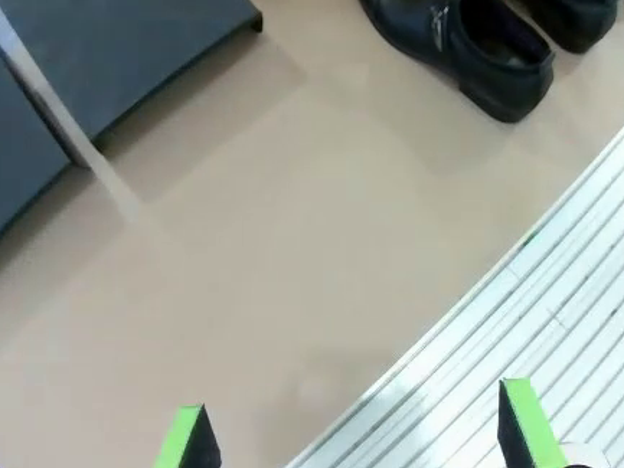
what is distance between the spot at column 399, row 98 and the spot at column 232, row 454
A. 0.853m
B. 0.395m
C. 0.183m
B. 0.395m
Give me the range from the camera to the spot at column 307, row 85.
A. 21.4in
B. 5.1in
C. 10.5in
A. 21.4in
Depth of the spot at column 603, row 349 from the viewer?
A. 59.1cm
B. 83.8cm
A. 59.1cm
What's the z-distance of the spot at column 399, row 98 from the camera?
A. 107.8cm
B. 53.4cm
B. 53.4cm
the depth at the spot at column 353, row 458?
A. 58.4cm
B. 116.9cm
A. 58.4cm
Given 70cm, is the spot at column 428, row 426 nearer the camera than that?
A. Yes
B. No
A. Yes
